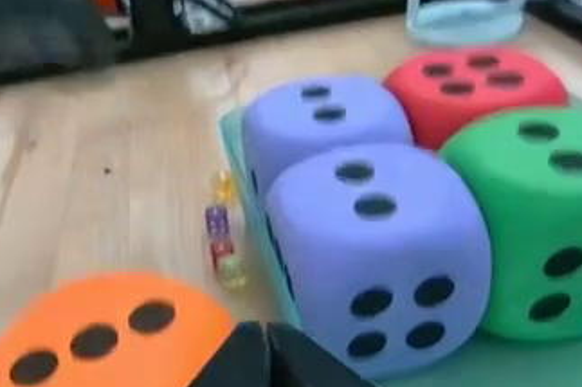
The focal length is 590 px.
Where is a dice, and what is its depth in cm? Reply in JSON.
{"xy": [451, 87], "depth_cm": 30.3}
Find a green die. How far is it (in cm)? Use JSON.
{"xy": [572, 180], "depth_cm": 22.5}
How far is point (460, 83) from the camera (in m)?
0.302
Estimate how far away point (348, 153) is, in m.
0.268
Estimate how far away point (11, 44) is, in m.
0.187
